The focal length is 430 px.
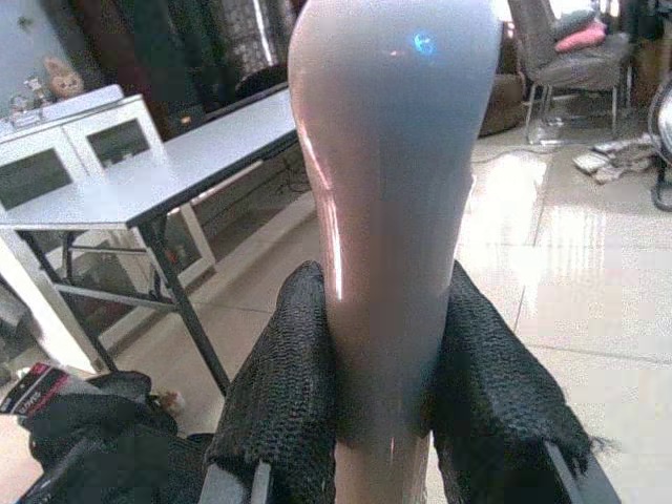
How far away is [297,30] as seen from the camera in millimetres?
68

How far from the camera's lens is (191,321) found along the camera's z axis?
83.4 centimetres

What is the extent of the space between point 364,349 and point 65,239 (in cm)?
125.9

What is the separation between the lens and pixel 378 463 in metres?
0.078

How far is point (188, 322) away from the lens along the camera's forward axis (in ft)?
2.744

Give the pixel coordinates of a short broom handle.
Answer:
(391, 158)

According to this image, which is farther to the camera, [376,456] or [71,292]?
[71,292]

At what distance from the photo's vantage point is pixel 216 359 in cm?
89.4

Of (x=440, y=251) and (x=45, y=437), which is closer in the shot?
(x=440, y=251)

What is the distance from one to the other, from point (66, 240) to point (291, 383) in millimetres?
1261

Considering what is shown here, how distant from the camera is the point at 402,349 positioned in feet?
0.216

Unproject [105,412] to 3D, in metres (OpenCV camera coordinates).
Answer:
(-0.509, 0.341, 0.933)

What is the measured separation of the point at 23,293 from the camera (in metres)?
1.475

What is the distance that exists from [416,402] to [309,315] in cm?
2.3

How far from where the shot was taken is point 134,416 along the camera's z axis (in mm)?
975

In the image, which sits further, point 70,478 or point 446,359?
point 70,478

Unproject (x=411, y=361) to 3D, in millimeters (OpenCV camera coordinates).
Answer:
(11, 17, 68)
